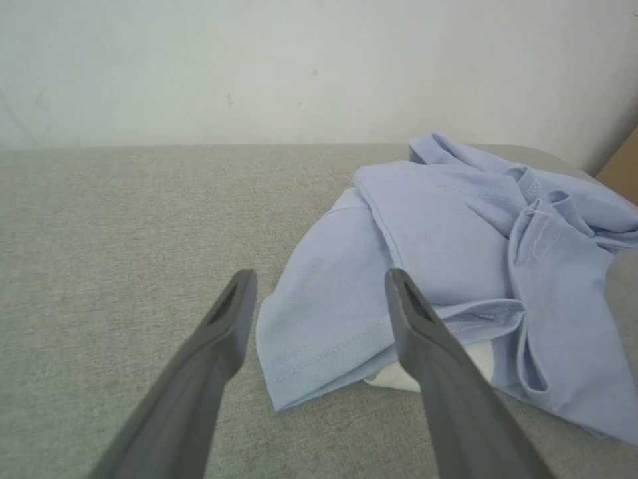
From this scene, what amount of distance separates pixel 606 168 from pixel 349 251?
103.9cm

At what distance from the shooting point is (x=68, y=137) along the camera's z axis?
43.9 cm

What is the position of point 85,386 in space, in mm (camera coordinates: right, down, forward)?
(-105, 66, 150)

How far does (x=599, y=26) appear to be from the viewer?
58.3 cm

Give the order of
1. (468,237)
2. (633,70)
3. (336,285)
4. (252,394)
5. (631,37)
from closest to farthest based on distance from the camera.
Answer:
(252,394) < (336,285) < (468,237) < (631,37) < (633,70)

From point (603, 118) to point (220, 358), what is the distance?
3.577ft

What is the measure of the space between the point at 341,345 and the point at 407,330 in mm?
88

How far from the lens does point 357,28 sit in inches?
18.09

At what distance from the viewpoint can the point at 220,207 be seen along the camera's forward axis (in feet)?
0.871

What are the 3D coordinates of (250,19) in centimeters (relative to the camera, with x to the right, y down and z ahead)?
(-8.8, -28.1, 41.2)

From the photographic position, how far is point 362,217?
0.211 meters

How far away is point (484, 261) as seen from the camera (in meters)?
0.197

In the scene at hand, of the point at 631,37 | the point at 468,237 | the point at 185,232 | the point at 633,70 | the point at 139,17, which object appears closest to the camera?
the point at 468,237

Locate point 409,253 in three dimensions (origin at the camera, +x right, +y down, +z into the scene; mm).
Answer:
(52, 8, 187)

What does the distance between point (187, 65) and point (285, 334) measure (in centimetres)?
40.6

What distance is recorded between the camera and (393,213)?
0.677 ft

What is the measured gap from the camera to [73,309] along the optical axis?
6.98 inches

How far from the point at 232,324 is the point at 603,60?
0.944 m

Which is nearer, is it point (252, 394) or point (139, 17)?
point (252, 394)

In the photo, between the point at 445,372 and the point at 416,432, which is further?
the point at 416,432

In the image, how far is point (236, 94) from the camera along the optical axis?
472 mm

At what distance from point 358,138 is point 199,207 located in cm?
39.9

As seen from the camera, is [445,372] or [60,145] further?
[60,145]
